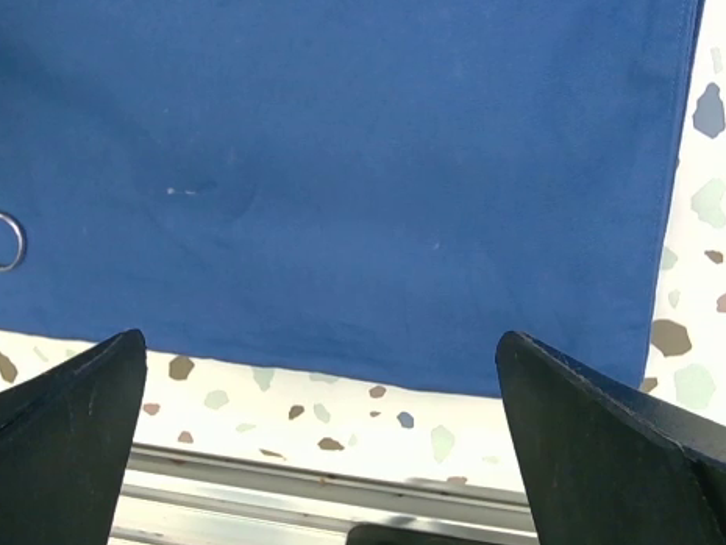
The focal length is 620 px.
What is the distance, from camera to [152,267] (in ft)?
0.966

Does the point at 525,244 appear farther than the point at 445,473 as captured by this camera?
No

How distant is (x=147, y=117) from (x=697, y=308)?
26.3 cm

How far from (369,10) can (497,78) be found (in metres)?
0.060

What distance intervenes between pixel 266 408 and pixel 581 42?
0.223 meters

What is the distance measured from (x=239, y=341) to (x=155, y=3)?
0.158 m

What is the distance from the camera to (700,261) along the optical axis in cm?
27.8

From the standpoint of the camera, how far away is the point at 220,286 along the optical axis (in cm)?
29.3

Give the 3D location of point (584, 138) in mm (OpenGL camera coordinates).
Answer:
(90, 55, -256)

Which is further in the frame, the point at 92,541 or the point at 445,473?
the point at 445,473

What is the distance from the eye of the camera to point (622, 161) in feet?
0.839

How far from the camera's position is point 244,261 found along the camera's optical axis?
0.947ft

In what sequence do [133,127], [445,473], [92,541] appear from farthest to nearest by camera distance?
[445,473] > [133,127] > [92,541]

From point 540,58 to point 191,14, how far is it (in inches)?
5.85

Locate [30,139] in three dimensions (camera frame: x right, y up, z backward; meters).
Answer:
(-0.158, 0.063, -0.282)

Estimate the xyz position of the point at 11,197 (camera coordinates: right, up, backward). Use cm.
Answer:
(-17.3, 3.7, -29.1)

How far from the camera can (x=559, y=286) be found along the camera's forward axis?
274 millimetres

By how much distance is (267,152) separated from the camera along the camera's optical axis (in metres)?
0.274

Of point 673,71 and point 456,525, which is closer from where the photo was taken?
point 673,71

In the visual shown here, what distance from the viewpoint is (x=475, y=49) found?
0.255m

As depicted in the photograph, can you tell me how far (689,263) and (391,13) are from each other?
0.170 metres

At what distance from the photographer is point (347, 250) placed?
282mm

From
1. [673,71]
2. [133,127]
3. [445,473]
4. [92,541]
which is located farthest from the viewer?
[445,473]
